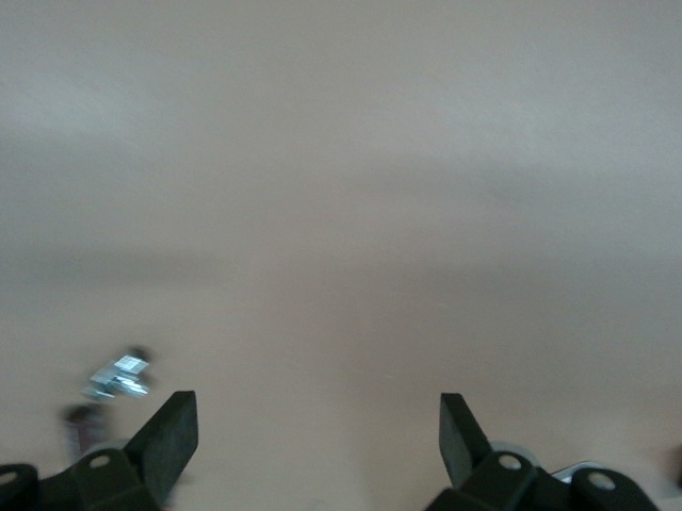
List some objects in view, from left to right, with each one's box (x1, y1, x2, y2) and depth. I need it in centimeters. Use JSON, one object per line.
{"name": "dark cylindrical object", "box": [63, 403, 108, 463], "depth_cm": 39.2}
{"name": "shiny silver metal object", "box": [82, 348, 149, 401], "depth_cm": 38.8}

